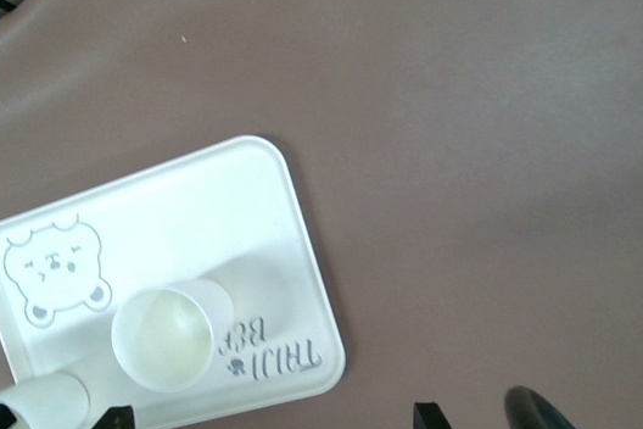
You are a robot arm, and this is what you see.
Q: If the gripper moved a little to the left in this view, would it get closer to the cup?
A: Yes
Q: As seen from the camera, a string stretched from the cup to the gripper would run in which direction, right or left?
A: Right
